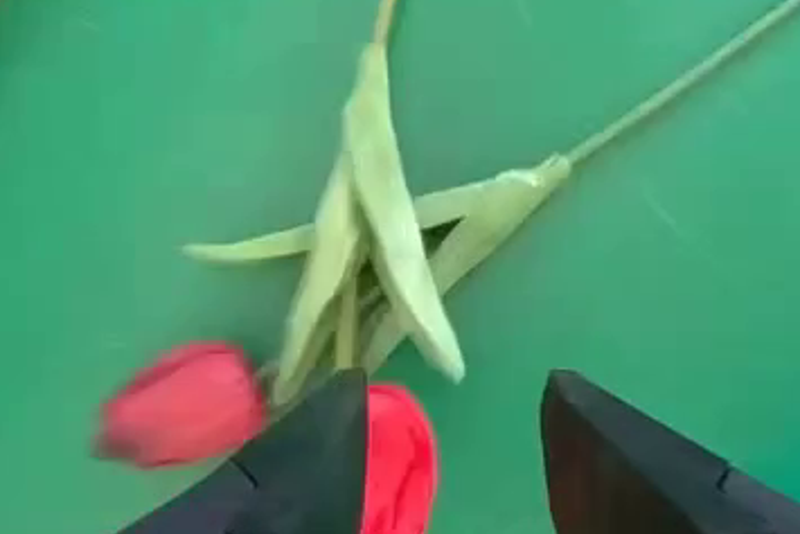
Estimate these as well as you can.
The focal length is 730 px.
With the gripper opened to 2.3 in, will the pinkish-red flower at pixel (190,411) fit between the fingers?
yep
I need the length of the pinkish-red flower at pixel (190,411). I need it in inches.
close to 1.8 in
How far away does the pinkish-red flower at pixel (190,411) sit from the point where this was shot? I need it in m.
Roughly 0.198 m from the viewpoint.
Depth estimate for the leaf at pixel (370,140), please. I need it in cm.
It's 21.2 cm away.
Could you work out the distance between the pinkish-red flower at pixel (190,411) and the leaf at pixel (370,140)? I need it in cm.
Roughly 9.1 cm.
